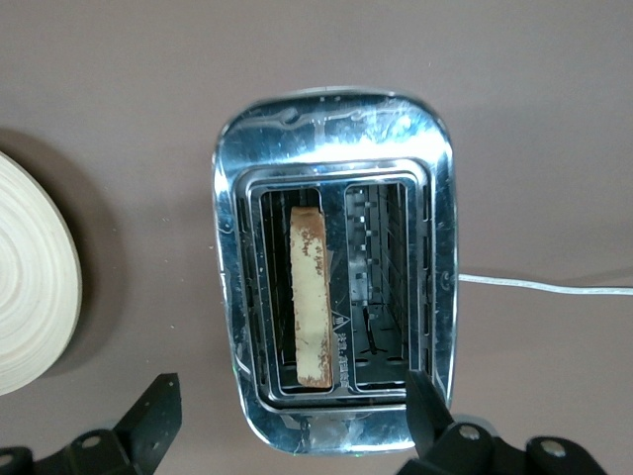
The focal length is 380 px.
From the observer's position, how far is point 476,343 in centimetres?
44.1

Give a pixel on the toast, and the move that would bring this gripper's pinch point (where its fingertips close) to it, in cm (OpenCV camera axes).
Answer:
(312, 297), offset (0.7, -2.6, 5.7)

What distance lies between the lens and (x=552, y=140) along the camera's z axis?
390 millimetres

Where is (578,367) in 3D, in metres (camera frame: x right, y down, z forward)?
(0.303, 0.150, 0.443)

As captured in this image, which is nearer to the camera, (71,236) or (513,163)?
(513,163)

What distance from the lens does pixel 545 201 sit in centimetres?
40.4

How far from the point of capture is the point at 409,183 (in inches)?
9.12

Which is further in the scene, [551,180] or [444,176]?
[551,180]

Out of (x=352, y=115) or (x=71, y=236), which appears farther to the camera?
(x=71, y=236)

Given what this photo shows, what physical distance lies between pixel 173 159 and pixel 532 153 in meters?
0.38

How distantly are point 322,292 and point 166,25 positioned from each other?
0.33 meters

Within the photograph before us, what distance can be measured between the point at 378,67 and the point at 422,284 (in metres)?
0.24

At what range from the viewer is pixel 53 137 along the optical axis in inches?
16.10

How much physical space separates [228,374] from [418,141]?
1.203ft

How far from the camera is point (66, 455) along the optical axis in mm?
99

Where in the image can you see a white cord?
(544, 287)

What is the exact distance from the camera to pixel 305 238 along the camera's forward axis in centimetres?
21.5

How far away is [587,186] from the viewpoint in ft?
1.31

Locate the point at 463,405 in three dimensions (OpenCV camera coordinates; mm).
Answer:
(174, 200, 459)
